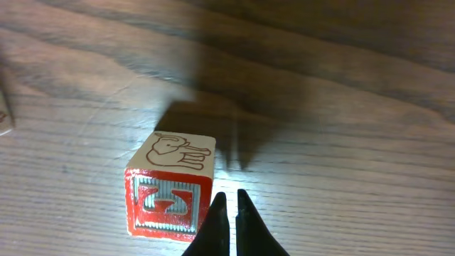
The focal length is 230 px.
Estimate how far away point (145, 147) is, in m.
0.088
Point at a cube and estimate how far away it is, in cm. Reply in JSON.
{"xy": [169, 167], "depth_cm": 7.8}
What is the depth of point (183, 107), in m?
0.098
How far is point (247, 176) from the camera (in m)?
0.109
